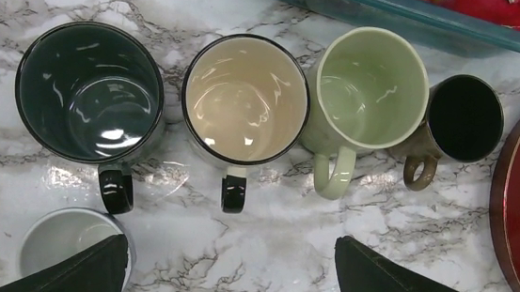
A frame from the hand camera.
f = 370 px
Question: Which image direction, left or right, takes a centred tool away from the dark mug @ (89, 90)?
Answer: right

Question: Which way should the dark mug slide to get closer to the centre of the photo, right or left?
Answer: right

